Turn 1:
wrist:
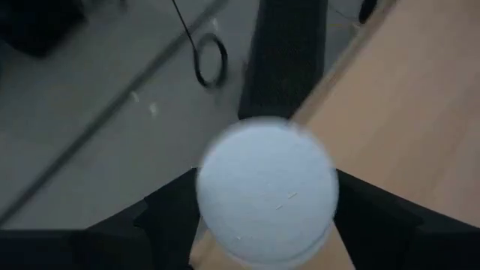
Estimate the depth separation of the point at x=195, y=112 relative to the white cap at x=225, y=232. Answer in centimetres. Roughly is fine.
125 cm
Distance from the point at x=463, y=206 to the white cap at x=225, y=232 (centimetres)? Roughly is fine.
19 cm
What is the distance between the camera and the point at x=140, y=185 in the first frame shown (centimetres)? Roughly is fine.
123 cm
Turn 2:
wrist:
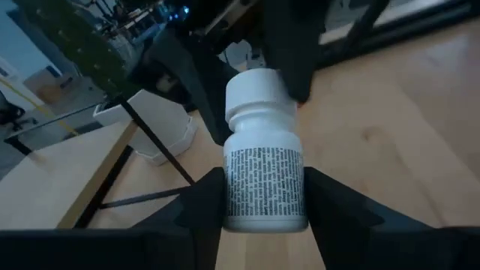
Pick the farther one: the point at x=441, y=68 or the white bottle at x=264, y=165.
The point at x=441, y=68
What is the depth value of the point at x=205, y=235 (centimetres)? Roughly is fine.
7 cm
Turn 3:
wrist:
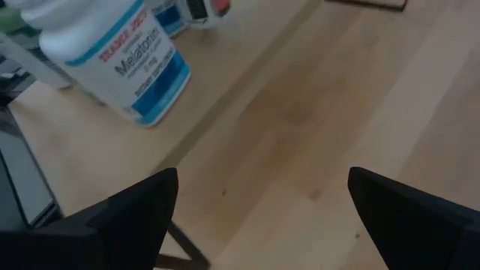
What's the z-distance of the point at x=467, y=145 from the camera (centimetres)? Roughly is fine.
22 cm
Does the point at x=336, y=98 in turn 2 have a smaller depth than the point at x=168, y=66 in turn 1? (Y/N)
Y
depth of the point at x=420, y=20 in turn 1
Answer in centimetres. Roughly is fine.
24 cm
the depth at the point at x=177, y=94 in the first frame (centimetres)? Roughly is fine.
140 cm
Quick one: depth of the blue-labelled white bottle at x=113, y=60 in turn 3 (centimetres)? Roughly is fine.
11 cm
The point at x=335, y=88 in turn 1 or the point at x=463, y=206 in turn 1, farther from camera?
The point at x=335, y=88 in turn 1
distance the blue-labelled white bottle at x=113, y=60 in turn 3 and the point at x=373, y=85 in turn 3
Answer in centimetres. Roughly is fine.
27 cm
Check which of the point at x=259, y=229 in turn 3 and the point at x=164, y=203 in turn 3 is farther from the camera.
The point at x=259, y=229 in turn 3
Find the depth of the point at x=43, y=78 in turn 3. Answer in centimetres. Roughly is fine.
17 cm
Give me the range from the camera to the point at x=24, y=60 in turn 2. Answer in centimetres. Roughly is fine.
457 cm
